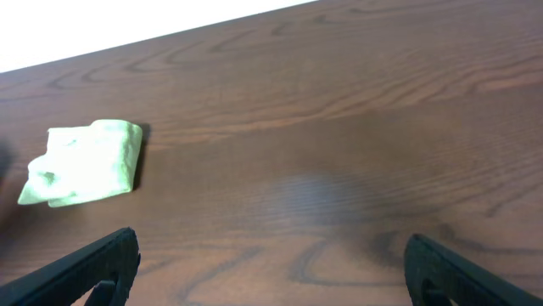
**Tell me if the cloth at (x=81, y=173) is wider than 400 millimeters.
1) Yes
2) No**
2) No

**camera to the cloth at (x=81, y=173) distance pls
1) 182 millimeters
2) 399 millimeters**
2) 399 millimeters

